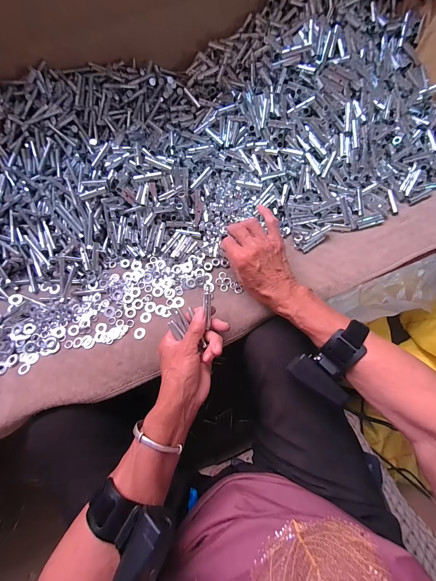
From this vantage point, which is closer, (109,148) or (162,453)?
(162,453)

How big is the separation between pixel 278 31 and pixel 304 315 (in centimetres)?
47.8

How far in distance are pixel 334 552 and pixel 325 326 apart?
20.4 cm

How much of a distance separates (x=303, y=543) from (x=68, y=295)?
40.8cm

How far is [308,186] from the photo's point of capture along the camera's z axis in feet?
1.330

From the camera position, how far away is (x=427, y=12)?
1.355ft

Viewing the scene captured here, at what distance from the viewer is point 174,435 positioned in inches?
10.60

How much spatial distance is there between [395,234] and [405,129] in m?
0.189

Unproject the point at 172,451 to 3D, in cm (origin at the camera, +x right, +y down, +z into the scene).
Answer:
(-4.9, 17.4, 26.3)

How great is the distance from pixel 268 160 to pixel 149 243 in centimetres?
23.9

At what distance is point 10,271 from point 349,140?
23.15 inches

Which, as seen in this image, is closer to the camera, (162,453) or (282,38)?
(162,453)

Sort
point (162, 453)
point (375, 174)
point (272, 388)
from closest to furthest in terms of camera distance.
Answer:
point (162, 453) → point (272, 388) → point (375, 174)

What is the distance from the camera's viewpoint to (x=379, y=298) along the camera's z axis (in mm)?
427

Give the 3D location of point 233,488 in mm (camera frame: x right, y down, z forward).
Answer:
(20, 258, 320)

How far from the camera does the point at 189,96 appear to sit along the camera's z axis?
1.481 ft

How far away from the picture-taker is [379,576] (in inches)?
7.87

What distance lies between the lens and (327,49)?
0.391 m

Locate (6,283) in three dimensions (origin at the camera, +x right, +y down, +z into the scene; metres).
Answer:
(-0.323, -0.011, 0.373)

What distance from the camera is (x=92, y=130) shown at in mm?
412

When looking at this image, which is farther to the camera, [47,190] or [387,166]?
[387,166]

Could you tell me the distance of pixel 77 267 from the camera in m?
0.380

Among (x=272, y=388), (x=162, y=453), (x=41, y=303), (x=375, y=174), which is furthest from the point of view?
(x=375, y=174)
